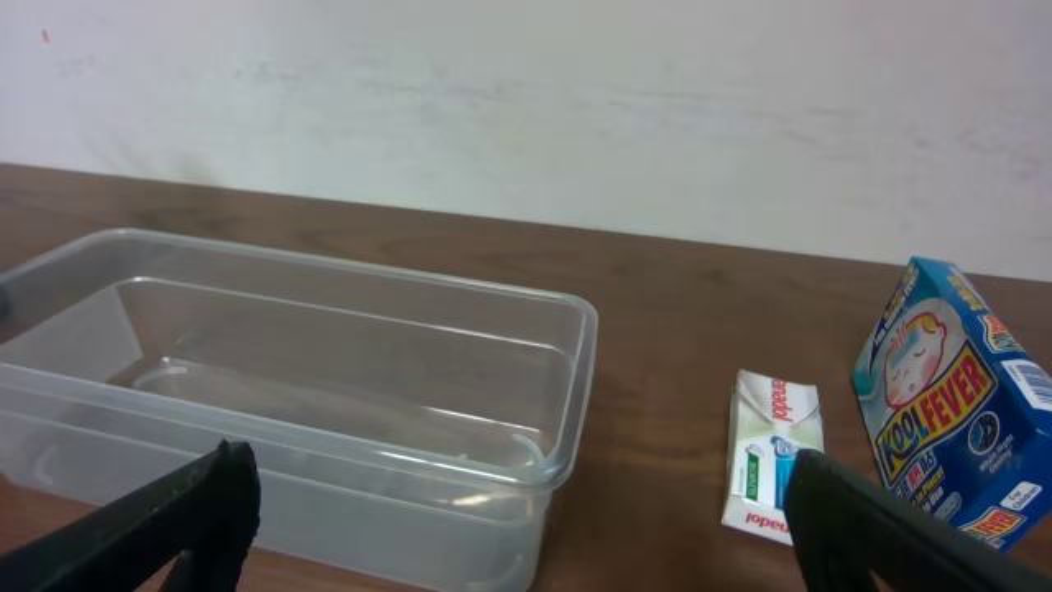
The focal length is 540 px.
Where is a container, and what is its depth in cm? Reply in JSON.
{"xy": [396, 379], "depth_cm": 34.8}
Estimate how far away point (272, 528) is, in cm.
25.0
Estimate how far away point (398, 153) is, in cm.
62.0
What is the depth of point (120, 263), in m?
0.339
